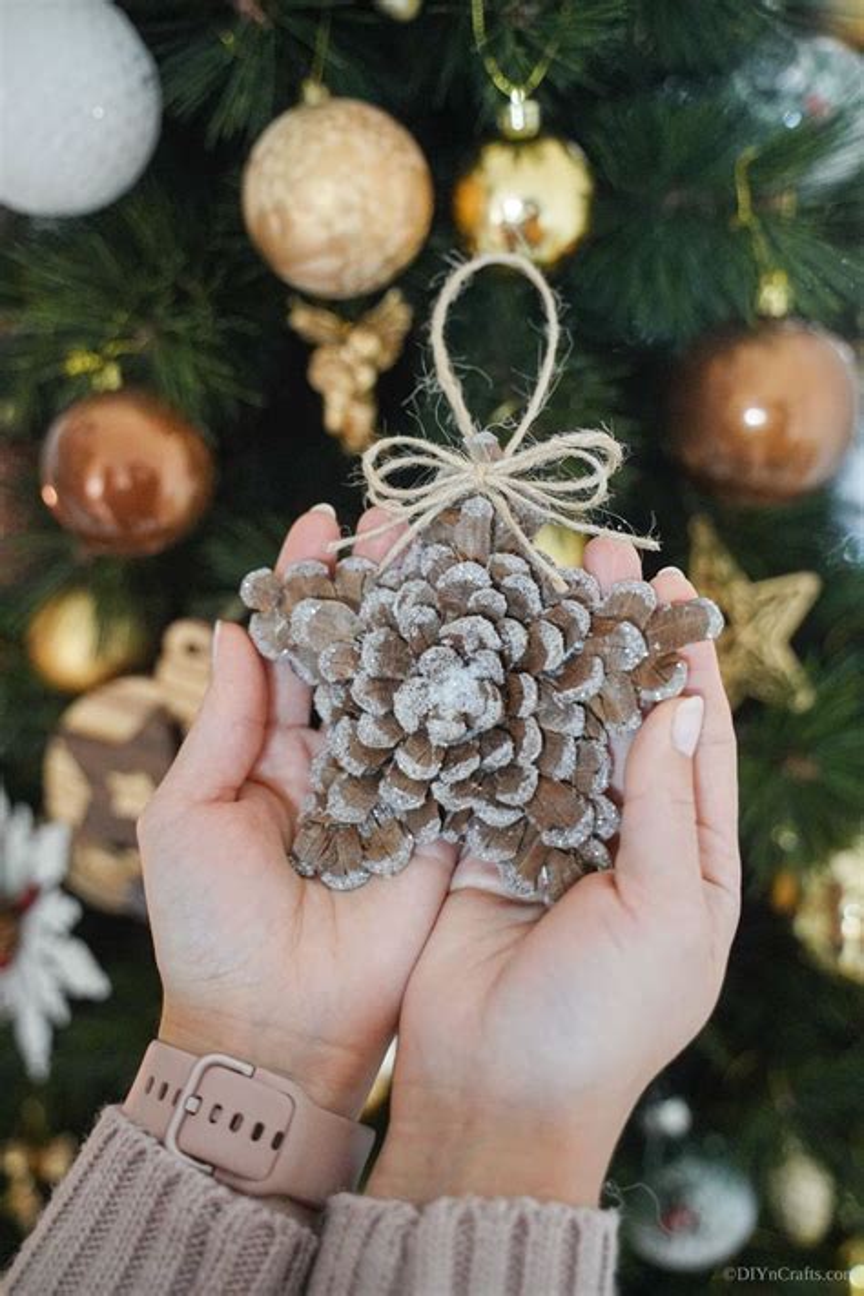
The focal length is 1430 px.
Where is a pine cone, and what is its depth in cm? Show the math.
Pixel: (467, 702)
Opposite edges: (267, 655), (682, 688)
Size in the image = √((682 - 267)² + (688 - 655)²) = 416 px
Actual size ≈ 10.2 cm
Distance from the camera = focal length × actual size / size in the image = 1430 × 10.2 / 416 = 35.1 cm
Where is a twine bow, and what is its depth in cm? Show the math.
Pixel: (496, 469)
Opposite edges: (482, 257), (555, 586)
Size in the image = √((555 - 482)² + (586 - 257)²) = 337 px
Actual size ≈ 8.5 cm
Distance from the camera = focal length × actual size / size in the image = 1430 × 8.5 / 337 = 36.1 cm
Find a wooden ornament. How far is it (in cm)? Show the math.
Pixel: (121, 766)
Opposite edges: (77, 894), (175, 624)
Size in the image = √((175 - 77)² + (894 - 624)²) = 287 px
Actual size ≈ 9.0 cm
Distance from the camera = focal length × actual size / size in the image = 1430 × 9.0 / 287 = 44.8 cm
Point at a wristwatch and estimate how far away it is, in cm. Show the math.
Pixel: (246, 1125)
Opposite edges: (135, 1078), (360, 1174)
Size in the image = √((360 - 135)² + (1174 - 1078)²) = 245 px
Actual size ≈ 6.0 cm
Distance from the camera = focal length × actual size / size in the image = 1430 × 6.0 / 245 = 35.0 cm
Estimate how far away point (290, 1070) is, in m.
0.361
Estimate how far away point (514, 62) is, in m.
0.364
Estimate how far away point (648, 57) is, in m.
0.391
